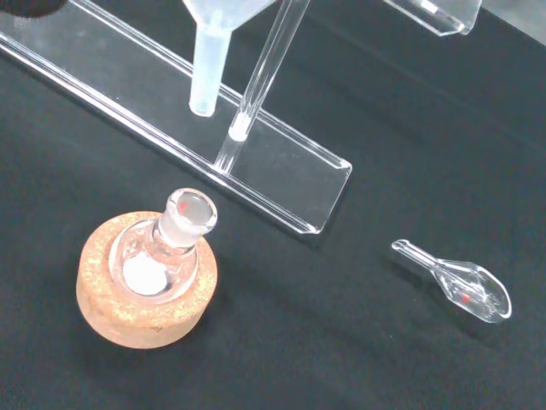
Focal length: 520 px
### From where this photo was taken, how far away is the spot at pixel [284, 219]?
40.2cm

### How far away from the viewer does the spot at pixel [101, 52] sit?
43.4cm

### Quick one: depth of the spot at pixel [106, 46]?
44.0cm

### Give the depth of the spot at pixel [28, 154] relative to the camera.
35.2cm

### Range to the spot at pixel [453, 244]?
46.1cm

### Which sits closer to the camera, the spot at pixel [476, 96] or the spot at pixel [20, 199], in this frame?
the spot at pixel [20, 199]

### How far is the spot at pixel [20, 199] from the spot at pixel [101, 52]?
16.2cm

